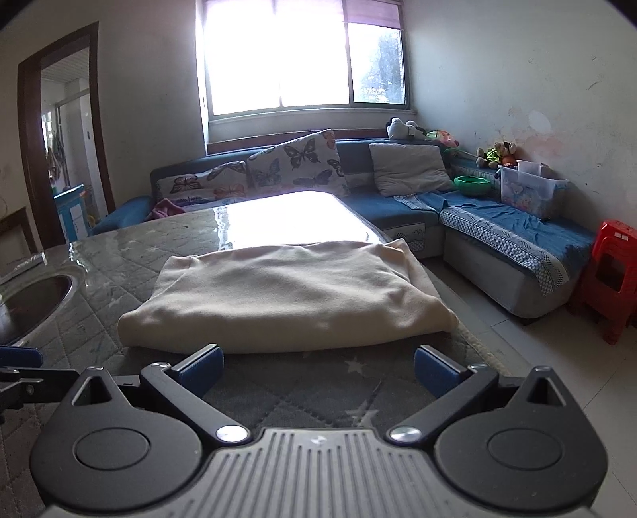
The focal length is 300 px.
### What's the camera depth reading for the cream garment near x=287, y=294?
(1) 13.0 centimeters
(2) 35.9 centimeters
(3) 18.2 centimeters
(4) 25.6 centimeters
4

### What's the range from the camera to the spot at pixel x=296, y=234?
(1) 29.9 centimeters
(2) 64.9 centimeters
(3) 20.3 centimeters
(4) 44.0 centimeters
4

### At what distance from the camera does the spot at pixel x=350, y=310 appear?
(1) 10.3 centimeters
(2) 22.7 centimeters
2

### closer to camera: the spot at pixel x=451, y=318 or the spot at pixel x=397, y=147?
(1) the spot at pixel x=397, y=147
(2) the spot at pixel x=451, y=318
2

### If you measured from the camera, how much farther would the spot at pixel x=268, y=111 be than the spot at pixel x=389, y=231?
(1) 88.1 centimeters
(2) 40.2 centimeters
(3) 59.5 centimeters
(4) 130.5 centimeters
1

### Report the depth value at the spot at pixel x=204, y=332.
(1) 60.2 centimeters
(2) 13.2 centimeters
(3) 21.9 centimeters
(4) 36.3 centimeters
3

